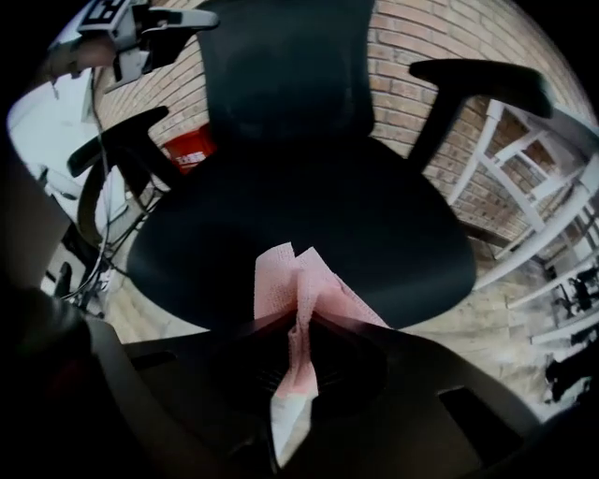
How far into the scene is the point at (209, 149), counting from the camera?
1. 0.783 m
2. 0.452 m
2
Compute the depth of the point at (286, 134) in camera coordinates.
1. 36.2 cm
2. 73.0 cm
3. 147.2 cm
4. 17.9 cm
1
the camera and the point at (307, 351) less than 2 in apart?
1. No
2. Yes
1
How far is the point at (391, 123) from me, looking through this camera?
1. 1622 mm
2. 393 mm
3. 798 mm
2
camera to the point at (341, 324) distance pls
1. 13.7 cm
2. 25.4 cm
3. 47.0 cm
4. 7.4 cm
4
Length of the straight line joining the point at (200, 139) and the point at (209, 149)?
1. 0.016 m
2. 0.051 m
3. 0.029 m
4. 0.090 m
2
